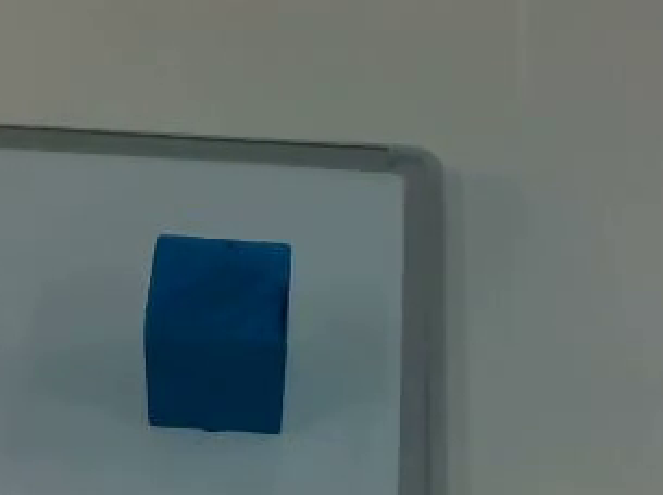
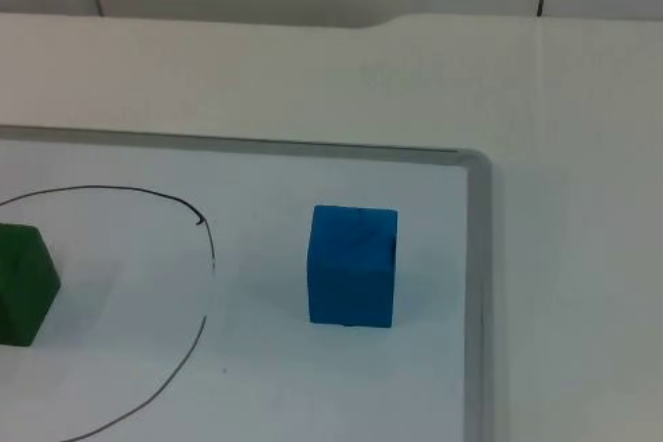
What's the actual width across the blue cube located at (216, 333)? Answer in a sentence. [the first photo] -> I'd estimate 4.8 cm.
